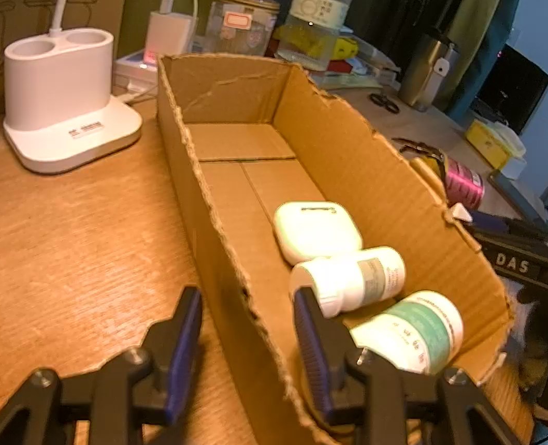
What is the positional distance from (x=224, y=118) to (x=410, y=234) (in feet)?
0.598

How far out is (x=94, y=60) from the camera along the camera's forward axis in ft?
0.601

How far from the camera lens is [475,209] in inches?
10.79

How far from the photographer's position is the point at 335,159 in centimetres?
22.8

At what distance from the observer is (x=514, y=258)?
0.144m

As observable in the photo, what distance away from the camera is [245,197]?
0.215 metres

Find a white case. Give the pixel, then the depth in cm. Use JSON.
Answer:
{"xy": [316, 230], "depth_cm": 18.3}

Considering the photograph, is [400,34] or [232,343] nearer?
[232,343]

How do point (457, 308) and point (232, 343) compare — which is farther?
point (457, 308)

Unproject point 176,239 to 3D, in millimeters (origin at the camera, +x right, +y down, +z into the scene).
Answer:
(-55, 10, 174)

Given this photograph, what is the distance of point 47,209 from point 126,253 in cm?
6.0

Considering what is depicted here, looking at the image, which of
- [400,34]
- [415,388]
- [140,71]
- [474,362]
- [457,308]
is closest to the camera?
[415,388]

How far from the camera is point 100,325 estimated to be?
0.124 metres

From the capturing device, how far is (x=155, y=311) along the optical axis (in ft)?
0.457

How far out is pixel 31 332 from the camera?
0.106 meters

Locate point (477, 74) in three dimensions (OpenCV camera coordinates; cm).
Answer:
(77.9, -54.2, 91.3)

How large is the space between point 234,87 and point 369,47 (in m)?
0.441

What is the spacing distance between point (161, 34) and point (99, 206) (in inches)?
7.61

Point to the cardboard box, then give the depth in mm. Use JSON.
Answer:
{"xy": [371, 174], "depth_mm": 201}
